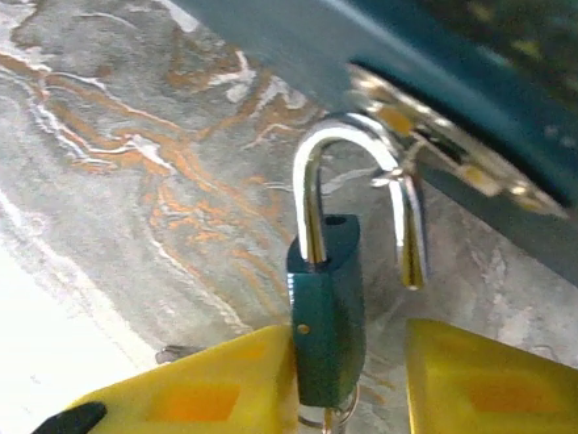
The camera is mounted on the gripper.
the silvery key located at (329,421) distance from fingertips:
0.014 meters
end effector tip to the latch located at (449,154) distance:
0.050 meters
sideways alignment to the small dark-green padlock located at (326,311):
Left 0.004 meters
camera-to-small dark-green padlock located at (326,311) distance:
0.083 meters
